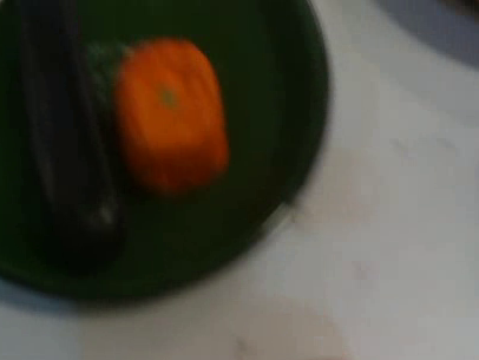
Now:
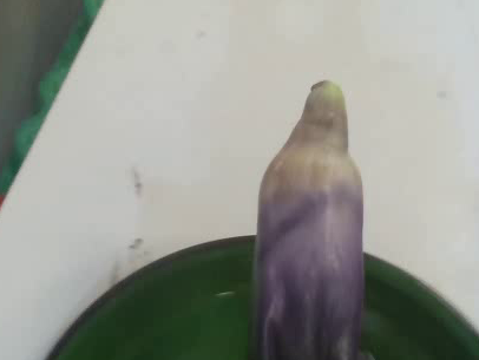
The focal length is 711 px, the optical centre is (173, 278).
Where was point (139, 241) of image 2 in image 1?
out of view
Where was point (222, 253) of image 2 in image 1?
out of view
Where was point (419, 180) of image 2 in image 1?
out of view
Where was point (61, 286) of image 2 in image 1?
out of view
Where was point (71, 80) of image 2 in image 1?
out of view
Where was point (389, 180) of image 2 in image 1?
out of view
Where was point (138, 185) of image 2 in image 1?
out of view
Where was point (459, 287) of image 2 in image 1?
out of view
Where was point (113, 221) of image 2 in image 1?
out of view
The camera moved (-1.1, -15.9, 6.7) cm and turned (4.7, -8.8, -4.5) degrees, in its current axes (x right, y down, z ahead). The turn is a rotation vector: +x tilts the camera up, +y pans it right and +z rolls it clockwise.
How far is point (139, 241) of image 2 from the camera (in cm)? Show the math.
Same point in image 1: out of view, so can't triangulate
Depth ≈ 35.9 cm
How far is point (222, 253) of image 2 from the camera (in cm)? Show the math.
Same point in image 1: out of view, so can't triangulate
Depth ≈ 32.2 cm
